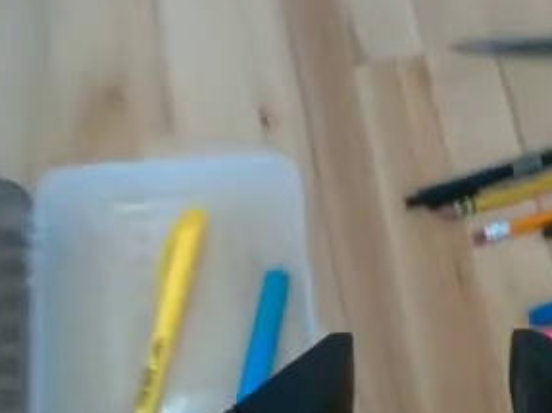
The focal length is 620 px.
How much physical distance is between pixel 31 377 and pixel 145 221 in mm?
99

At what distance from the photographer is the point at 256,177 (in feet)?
1.157

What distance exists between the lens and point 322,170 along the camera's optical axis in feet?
1.200

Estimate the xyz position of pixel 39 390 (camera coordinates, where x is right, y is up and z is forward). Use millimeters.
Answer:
(-119, -95, 336)

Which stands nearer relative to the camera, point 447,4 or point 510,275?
point 510,275

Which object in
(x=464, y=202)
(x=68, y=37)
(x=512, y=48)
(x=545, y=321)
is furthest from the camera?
(x=68, y=37)

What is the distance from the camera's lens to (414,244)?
344 millimetres

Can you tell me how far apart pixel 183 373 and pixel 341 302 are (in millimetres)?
91

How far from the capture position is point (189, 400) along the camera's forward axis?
0.326m

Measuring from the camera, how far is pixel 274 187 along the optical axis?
0.360 meters

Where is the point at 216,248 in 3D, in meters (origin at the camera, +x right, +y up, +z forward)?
(-0.031, -0.024, 0.352)

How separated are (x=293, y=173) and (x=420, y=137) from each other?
82 mm

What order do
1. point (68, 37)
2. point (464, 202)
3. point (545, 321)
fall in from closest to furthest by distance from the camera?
point (545, 321) < point (464, 202) < point (68, 37)

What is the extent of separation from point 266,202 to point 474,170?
0.122 m

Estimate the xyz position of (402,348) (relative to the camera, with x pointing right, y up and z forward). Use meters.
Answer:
(0.068, -0.076, 0.325)

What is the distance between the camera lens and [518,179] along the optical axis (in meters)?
0.349

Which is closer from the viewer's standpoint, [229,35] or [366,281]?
[366,281]

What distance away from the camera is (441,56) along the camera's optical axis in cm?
38.5

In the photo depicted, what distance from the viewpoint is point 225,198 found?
0.361 m

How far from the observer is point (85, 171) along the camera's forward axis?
0.337 meters

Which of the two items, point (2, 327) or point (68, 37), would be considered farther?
point (68, 37)

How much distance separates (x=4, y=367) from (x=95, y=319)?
0.050 metres

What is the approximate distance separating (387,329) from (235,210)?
0.108m
